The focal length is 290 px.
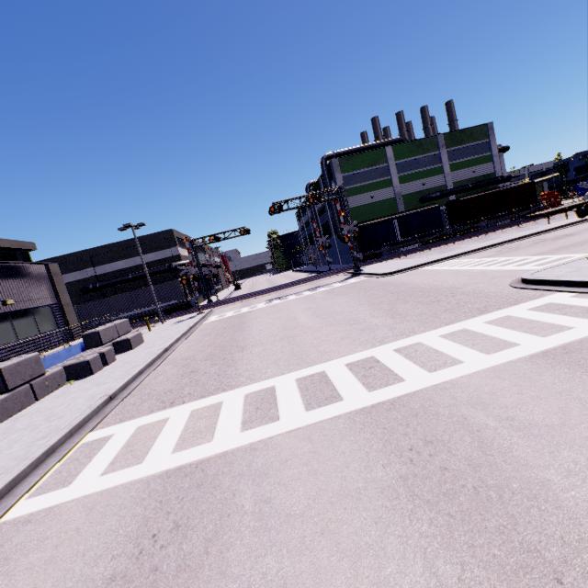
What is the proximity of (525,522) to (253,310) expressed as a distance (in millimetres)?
21291

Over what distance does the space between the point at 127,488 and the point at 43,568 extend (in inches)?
52.1

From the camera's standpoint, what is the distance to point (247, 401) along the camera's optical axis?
737 centimetres

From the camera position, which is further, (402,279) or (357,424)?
(402,279)

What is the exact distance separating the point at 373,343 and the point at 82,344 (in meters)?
16.5

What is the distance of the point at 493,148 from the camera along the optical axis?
43469mm

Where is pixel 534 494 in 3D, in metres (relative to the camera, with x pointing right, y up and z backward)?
(2.61, -2.18, -3.20)

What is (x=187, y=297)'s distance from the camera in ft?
122

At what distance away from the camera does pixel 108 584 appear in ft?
11.3

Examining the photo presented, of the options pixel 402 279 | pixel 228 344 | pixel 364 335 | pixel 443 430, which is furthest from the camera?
pixel 402 279

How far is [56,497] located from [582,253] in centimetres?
2058

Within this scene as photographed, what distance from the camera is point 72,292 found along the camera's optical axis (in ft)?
127

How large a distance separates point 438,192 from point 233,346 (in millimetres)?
40287

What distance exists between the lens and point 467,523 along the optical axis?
10.1 ft

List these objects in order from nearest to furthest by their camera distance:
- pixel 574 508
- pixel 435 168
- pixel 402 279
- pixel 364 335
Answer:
pixel 574 508
pixel 364 335
pixel 402 279
pixel 435 168

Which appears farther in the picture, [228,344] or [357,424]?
[228,344]

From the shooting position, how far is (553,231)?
23859 mm

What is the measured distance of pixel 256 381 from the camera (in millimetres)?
8477

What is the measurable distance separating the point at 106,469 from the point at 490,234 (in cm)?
4018

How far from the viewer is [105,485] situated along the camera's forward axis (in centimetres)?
540

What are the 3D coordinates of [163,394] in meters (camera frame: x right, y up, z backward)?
(-4.21, -3.24, -9.46)

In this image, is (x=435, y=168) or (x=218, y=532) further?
(x=435, y=168)

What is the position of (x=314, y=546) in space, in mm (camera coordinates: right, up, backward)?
(229, -2800, -3264)
